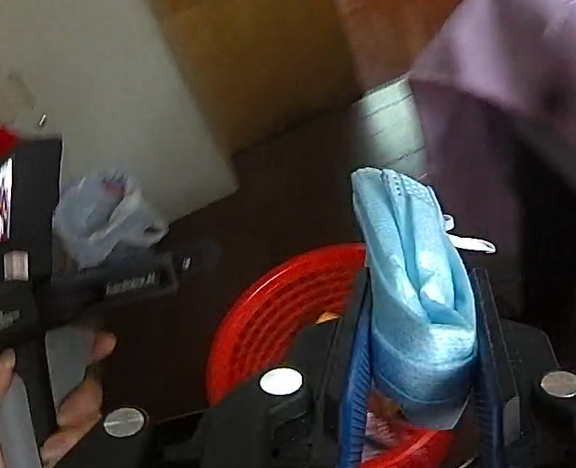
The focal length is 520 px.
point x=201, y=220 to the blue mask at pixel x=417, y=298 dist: 54.3 in.
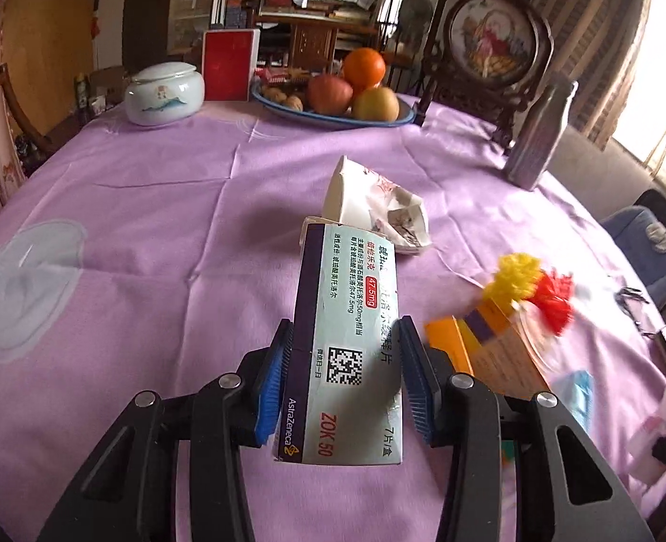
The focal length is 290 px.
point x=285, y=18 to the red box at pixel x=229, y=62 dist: 26.4 in.
